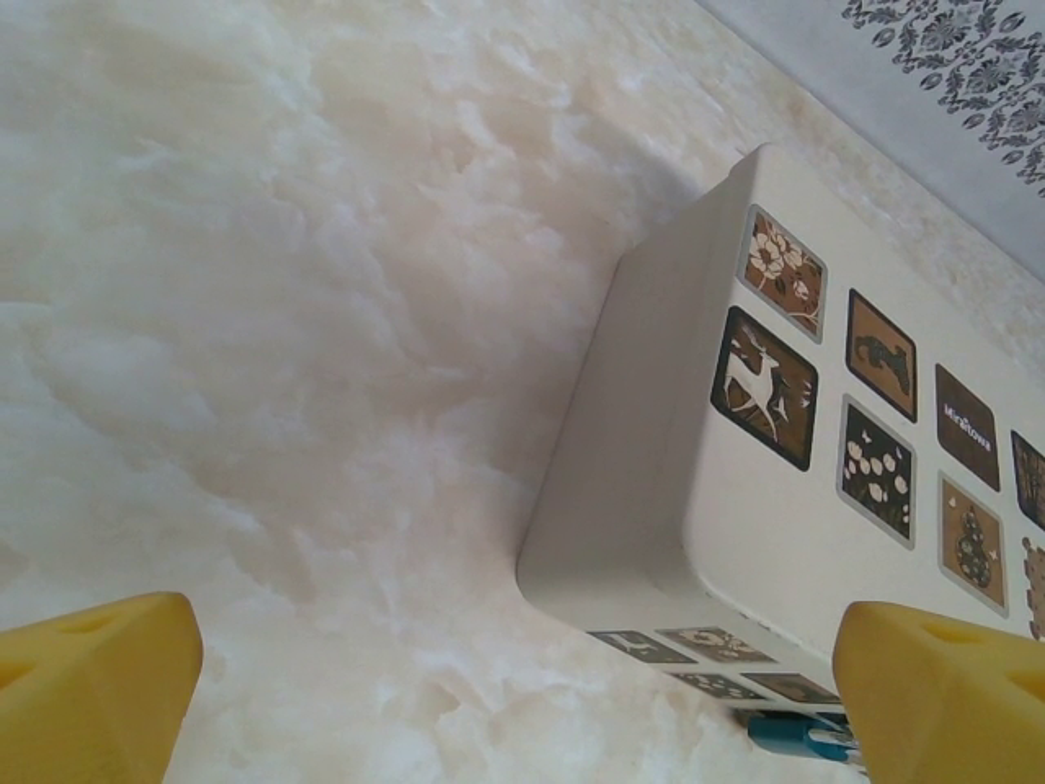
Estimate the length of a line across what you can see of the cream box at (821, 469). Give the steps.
Actual size ≈ 18.3 cm
Endpoints: (711, 691), (917, 279)
Apparent size = √((917 - 711)² + (691 - 279)²) = 461 px
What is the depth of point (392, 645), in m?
0.191
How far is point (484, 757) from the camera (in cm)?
19.4
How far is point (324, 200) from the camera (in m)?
0.230
